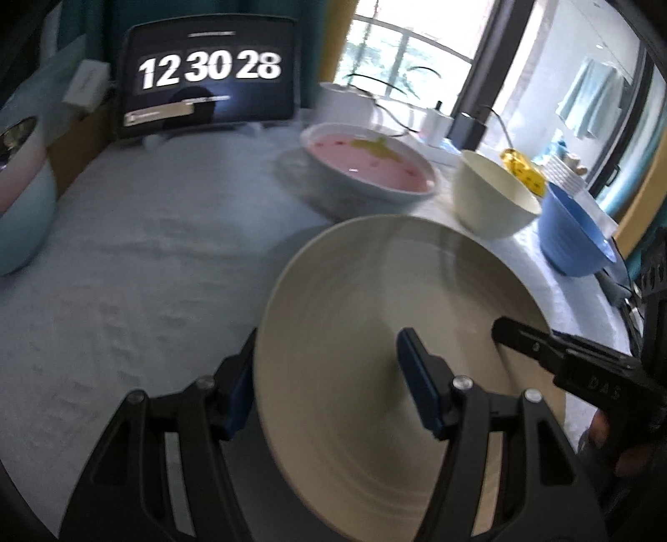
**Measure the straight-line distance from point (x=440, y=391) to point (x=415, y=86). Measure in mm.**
About 2125 millimetres.

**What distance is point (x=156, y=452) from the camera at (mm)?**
About 49 millimetres.

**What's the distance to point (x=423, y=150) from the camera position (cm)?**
About 34.9 centimetres.

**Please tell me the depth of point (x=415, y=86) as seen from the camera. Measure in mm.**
About 1516 millimetres.

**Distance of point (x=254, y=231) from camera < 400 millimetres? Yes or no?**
Yes.

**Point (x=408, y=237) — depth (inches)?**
About 6.3 inches.

